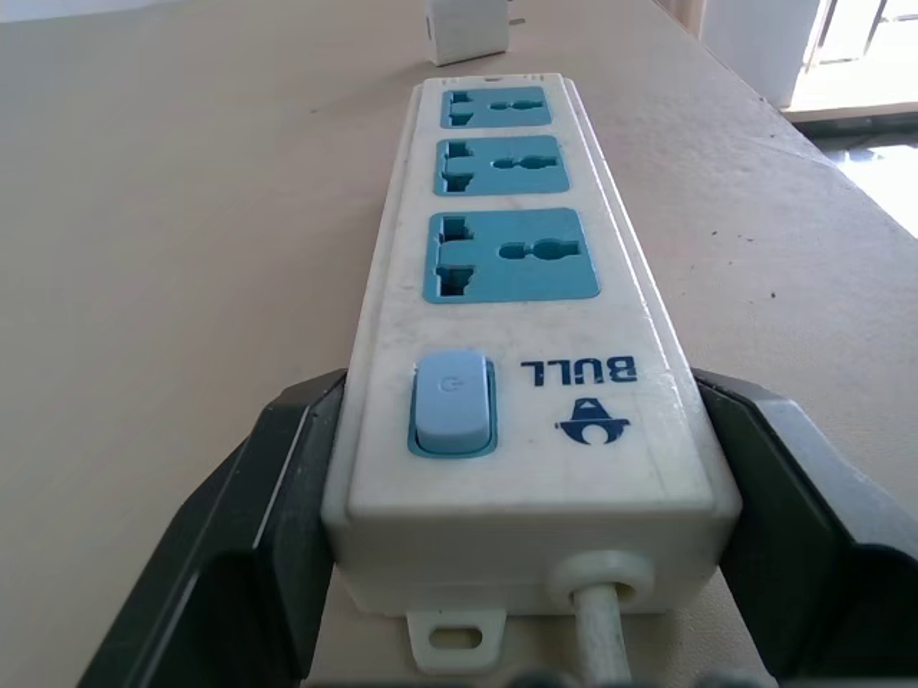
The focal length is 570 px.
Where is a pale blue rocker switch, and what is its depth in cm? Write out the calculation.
Position in the image: (455, 402)
Opposite edges: (412, 402), (492, 402)
Apparent size = 492 - 412 = 80 px
Physical size ≈ 1.2 cm
Distance from the camera = focal length * physical size / apparent size = 570 * 1.2 / 80 = 8.6 cm
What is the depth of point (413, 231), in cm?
12.4
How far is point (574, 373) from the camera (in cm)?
8.9
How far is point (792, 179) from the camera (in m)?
0.199
